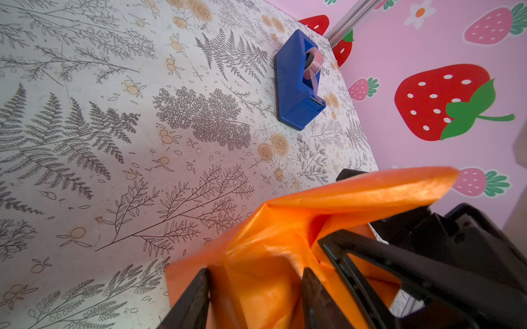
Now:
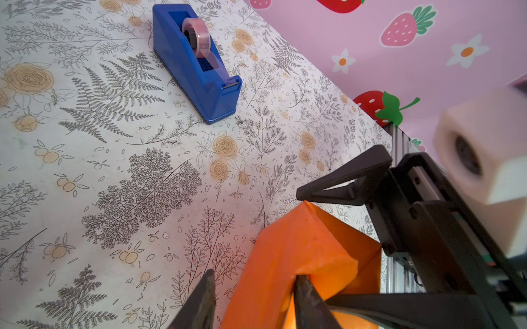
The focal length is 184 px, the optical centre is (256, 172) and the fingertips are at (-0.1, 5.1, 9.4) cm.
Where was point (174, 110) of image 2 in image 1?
[262, 92]
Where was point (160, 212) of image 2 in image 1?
[208, 135]
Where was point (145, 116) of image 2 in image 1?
[243, 79]
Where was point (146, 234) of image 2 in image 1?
[188, 136]
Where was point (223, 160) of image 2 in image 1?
[272, 149]
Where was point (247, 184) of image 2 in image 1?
[279, 181]
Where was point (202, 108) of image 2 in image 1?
[282, 106]
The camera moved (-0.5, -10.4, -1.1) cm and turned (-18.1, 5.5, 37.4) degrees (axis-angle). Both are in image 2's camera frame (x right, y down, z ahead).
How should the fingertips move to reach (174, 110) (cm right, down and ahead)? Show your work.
In image 1: (262, 92)
Lens distortion: small
Corrected for the turn = (262, 92) rotated by (18.1, -5.5, -37.4) degrees = (162, 35)
Parallax in y = 35 - 110 = -75 px
Pixels from centre = 35 - 172 = -137 px
Depth = (focal length * move down - pixels from centre * move ahead) / parallax = (184 * (-10.4) - (-137) * (-1.1)) / (-75) = (-1913.6 - 150.7) / (-75) = -2064.3 / (-75) = 27.5 cm
Right of the camera ~ -12.2 cm
Down from the camera ~ -8.7 cm
From the fingertips = (right, down, depth) - fingertips = (-12.2, -8.7, 27.5) - (-0.1, 5.1, 9.4) = (-12.1, -13.8, 18.1) cm
If I closed now, would that point be between the fingertips? no
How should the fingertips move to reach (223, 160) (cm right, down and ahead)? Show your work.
In image 1: (272, 149)
Lens distortion: small
Corrected for the turn = (272, 149) rotated by (18.1, -5.5, -37.4) degrees = (217, 90)
Parallax in y = 90 - 160 = -70 px
Pixels from centre = 90 - 172 = -82 px
Depth = (focal length * move down - pixels from centre * move ahead) / parallax = (184 * (-10.4) - (-82) * (-1.1)) / (-70) = (-1913.6 - 90.2) / (-70) = -2003.8 / (-70) = 28.6 cm
Right of the camera ~ -5.0 cm
Down from the camera ~ -1.7 cm
From the fingertips = (right, down, depth) - fingertips = (-5.0, -1.7, 28.6) - (-0.1, 5.1, 9.4) = (-4.9, -6.8, 19.2) cm
If I closed now, would that point be between the fingertips? no
